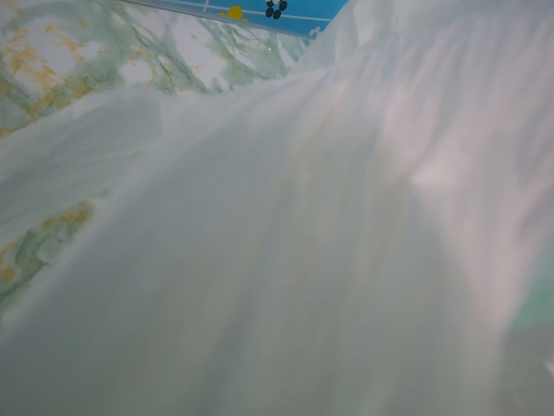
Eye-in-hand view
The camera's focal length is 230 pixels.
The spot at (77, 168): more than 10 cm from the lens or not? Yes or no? Yes
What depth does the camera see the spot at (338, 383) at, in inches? That's 6.0 in.
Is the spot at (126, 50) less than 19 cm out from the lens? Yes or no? No
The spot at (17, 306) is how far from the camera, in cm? About 15.2 cm.
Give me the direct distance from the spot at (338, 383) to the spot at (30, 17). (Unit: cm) Roughly 38.4 cm in a straight line.
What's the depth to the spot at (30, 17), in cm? About 22.2 cm from the camera.
